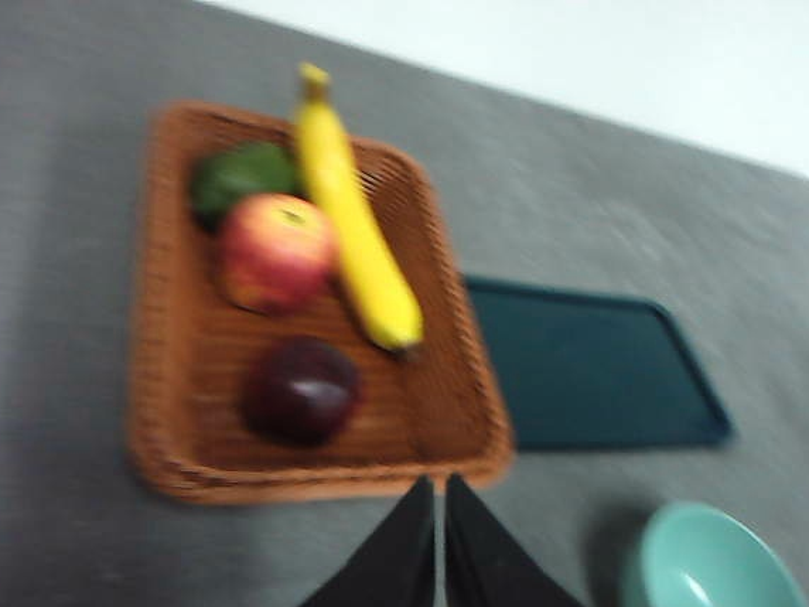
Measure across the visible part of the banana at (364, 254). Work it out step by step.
Physical size ≈ 17.8 cm
Opposite edges: (302, 95), (402, 348)
Size in pixels = sqrt((402 - 302)^2 + (348 - 95)^2) = 272 px
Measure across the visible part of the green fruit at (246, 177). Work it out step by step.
Physical size ≈ 7.5 cm
Opposite edges: (191, 201), (294, 157)
Size in pixels = sqrt((294 - 191)^2 + (201 - 157)^2) = 112 px
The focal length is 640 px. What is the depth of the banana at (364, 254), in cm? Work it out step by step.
Distance = focal length * physical size / size in pixels = 640 * 17.8 / 272 = 41.9 cm
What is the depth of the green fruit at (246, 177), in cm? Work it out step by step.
Distance = focal length * physical size / size in pixels = 640 * 7.5 / 112 = 42.9 cm
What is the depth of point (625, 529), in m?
0.446
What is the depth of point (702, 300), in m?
0.688
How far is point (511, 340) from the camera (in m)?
0.509
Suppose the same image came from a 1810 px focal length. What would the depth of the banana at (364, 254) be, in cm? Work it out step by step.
Distance = focal length * physical size / size in pixels = 1810 * 17.8 / 272 = 118.4 cm
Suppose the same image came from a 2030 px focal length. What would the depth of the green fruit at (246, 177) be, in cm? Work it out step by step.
Distance = focal length * physical size / size in pixels = 2030 * 7.5 / 112 = 135.9 cm
